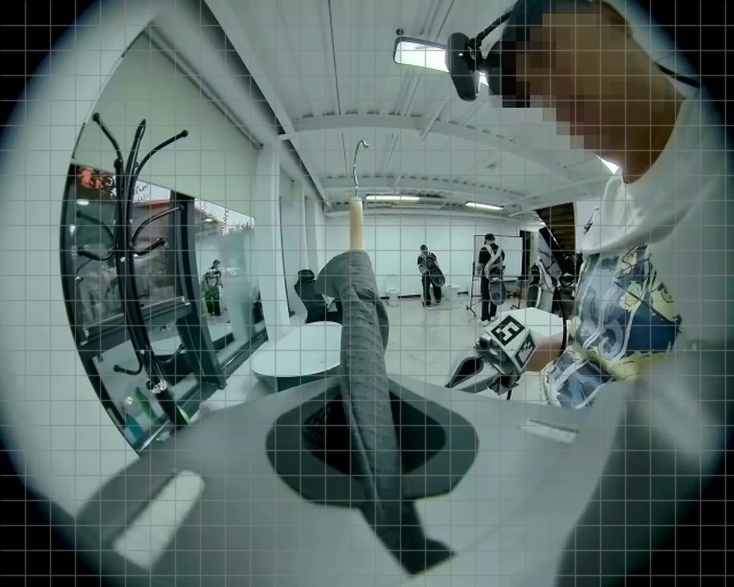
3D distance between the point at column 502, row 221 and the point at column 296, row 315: 6.37 meters
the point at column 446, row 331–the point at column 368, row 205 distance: 3.47 meters
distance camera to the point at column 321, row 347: 1.84 meters
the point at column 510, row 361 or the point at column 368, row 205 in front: the point at column 510, row 361
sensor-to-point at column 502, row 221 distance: 4.50 meters
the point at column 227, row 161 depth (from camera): 0.95 meters
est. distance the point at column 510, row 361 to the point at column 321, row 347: 1.83 meters
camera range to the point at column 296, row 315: 2.64 meters
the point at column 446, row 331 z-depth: 2.70 meters
